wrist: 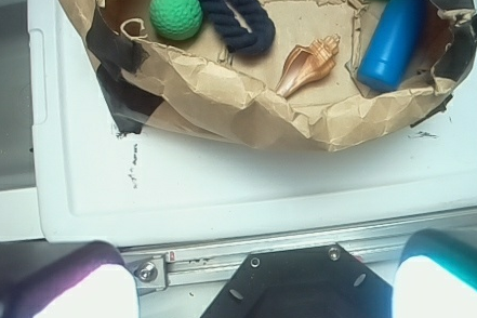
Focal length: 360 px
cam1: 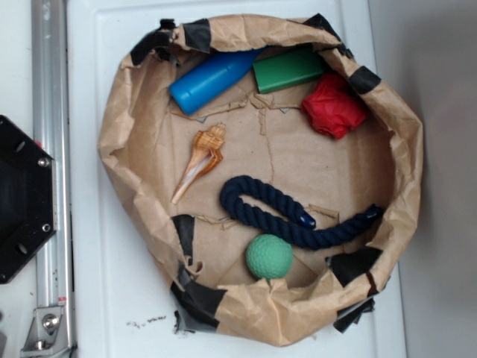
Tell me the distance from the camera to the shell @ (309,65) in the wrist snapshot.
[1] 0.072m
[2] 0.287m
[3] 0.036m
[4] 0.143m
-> 2
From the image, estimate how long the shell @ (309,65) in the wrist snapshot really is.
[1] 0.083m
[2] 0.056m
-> 2
